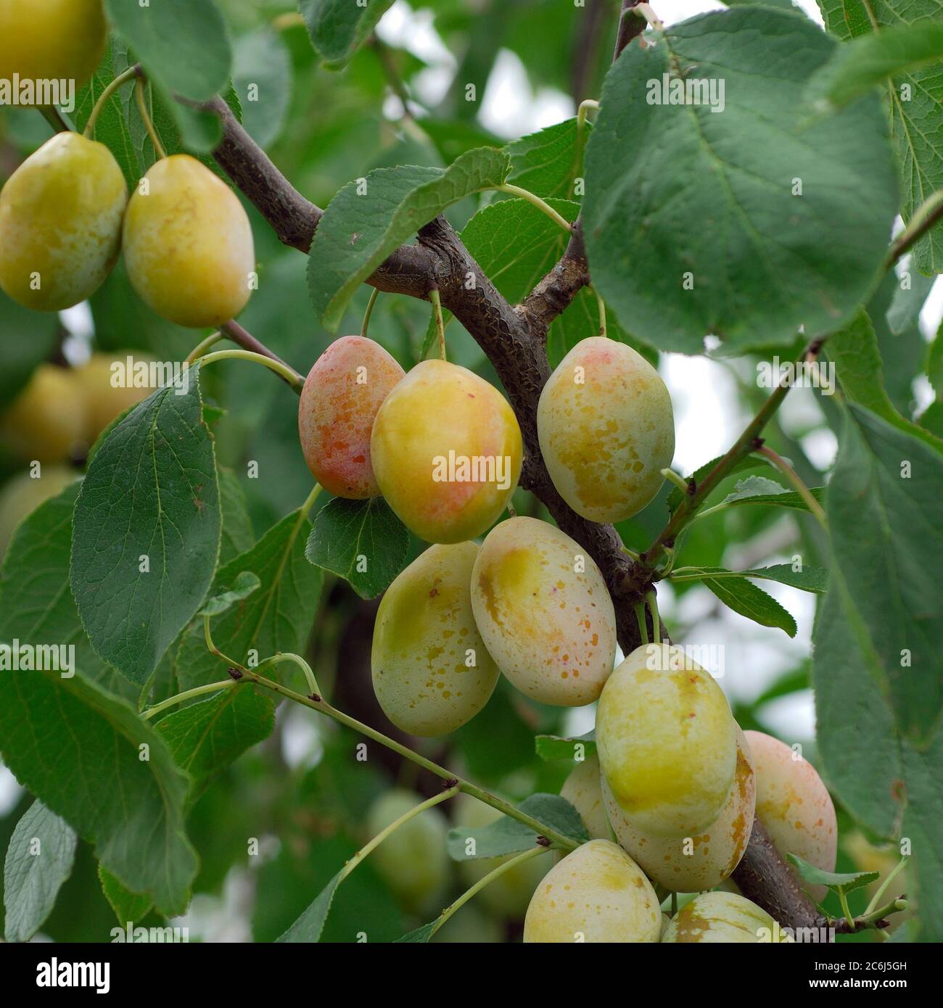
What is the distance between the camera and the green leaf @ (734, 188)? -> 34.8 centimeters
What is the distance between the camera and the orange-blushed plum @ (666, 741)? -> 36.7 centimeters
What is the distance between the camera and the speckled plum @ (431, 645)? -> 40.9 centimeters
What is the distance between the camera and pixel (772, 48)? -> 36.9 centimeters
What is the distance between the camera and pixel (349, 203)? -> 39.3 centimeters
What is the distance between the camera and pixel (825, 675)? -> 35.8 centimeters
